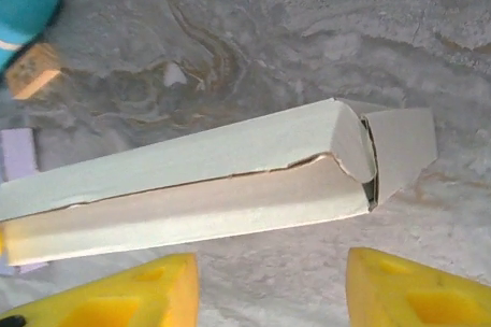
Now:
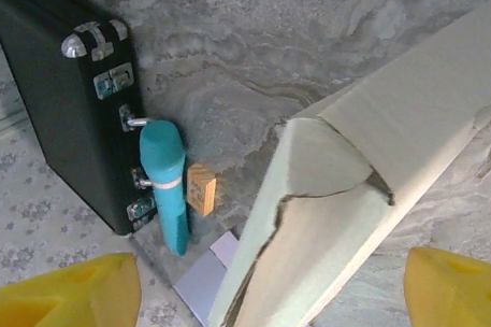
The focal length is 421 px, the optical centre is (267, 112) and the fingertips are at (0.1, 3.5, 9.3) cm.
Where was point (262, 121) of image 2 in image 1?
[161, 51]
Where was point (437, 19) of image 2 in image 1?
[375, 71]
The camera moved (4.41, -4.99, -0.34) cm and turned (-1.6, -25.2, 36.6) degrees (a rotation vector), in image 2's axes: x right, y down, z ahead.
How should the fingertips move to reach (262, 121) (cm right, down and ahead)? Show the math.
Match in image 1: (161, 51)
Lens distortion: small
Corrected for the turn = (161, 51) rotated by (1.6, 25.2, -36.6) degrees = (318, 58)
Disparity in y = 58 - 121 = -63 px
Pixels from centre = 58 - 112 = -54 px
Depth = (focal length * move down - pixels from centre * move ahead) / disparity = (421 * (-4.99) - (-54) * (-0.34)) / (-63) = (-2100.79 - 18.36) / (-63) = -2119.15 / (-63) = 33.6 cm
Right of the camera = (x - centre x) * depth / focal length = (262 - 267) * 33.6 / 421 = -0.4 cm
Down from the camera = (y - centre y) * depth / focal length = (121 - 112) * 33.6 / 421 = 0.7 cm
Offset = (right, down, depth) - fingertips = (-0.4, 0.7, 33.6) - (0.1, 3.5, 9.3) = (-0.5, -2.8, 24.3) cm
Between the fingers? no
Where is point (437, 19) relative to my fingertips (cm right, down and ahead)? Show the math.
Match in image 1: (375, 71)
Lens distortion: small
Corrected for the turn = (375, 71) rotated by (1.6, 25.2, -36.6) degrees = (533, -86)
Disparity in y = -86 - 19 = -105 px
Pixels from centre = -86 - 112 = -198 px
Depth = (focal length * move down - pixels from centre * move ahead) / disparity = (421 * (-4.99) - (-198) * (-0.34)) / (-105) = (-2100.79 - 67.32) / (-105) = -2168.11 / (-105) = 20.6 cm
Right of the camera = (x - centre x) * depth / focal length = (437 - 267) * 20.6 / 421 = 8.3 cm
Down from the camera = (y - centre y) * depth / focal length = (19 - 112) * 20.6 / 421 = -4.6 cm
Offset = (right, down, depth) - fingertips = (8.3, -4.6, 20.6) - (0.1, 3.5, 9.3) = (8.2, -8.1, 11.3) cm
Between the fingers? no
